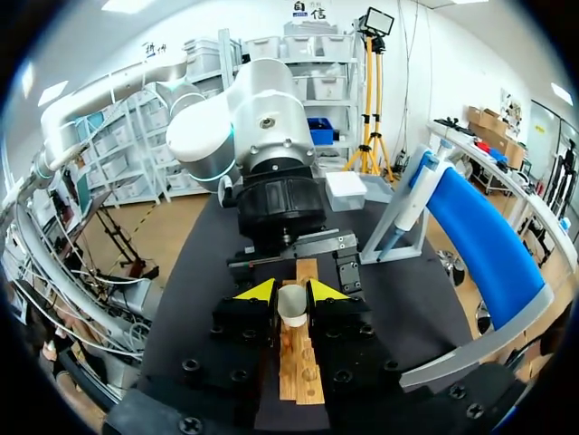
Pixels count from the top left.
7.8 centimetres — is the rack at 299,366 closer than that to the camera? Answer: No.
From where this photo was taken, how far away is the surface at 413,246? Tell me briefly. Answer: It's roughly 39.7 centimetres from the lens.
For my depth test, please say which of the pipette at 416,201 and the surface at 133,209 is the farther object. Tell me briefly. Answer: I think the surface at 133,209.
